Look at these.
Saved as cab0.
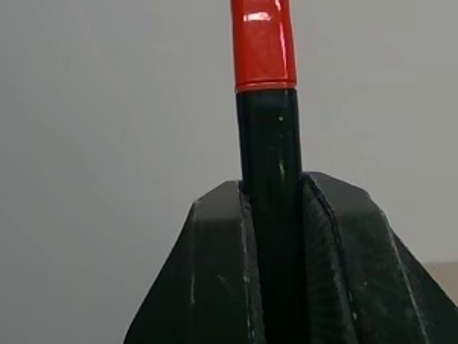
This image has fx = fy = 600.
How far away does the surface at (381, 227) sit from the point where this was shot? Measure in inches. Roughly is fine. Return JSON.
{"answer_in": 3}
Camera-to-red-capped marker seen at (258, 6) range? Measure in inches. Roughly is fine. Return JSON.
{"answer_in": 4}
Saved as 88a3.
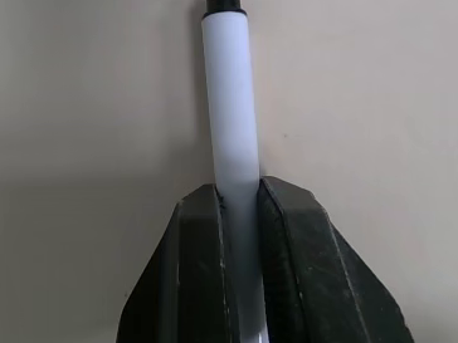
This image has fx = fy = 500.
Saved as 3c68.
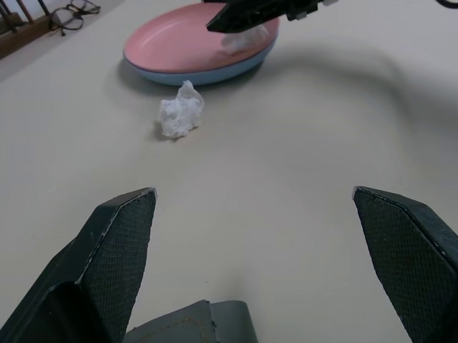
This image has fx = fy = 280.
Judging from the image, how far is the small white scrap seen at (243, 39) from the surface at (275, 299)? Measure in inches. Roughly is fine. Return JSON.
{"answer_in": 11}
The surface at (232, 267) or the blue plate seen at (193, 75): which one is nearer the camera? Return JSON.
{"answer": "surface at (232, 267)"}
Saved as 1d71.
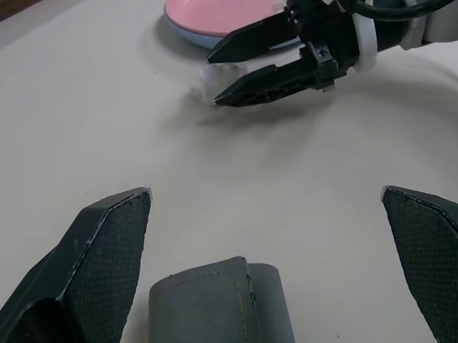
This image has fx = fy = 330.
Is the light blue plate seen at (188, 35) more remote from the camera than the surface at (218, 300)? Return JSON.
{"answer": true}
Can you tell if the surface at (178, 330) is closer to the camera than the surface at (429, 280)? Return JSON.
{"answer": false}
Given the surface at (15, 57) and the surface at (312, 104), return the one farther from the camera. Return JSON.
{"answer": "surface at (15, 57)"}
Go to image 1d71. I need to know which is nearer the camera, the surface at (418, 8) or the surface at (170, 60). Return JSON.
{"answer": "surface at (418, 8)"}
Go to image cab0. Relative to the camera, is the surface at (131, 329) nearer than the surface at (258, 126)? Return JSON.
{"answer": true}
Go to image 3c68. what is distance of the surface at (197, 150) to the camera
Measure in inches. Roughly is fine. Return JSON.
{"answer_in": 10}
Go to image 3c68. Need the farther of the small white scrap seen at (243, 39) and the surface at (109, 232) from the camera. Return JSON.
{"answer": "small white scrap seen at (243, 39)"}
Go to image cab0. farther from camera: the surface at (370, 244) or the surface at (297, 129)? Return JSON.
{"answer": "surface at (297, 129)"}
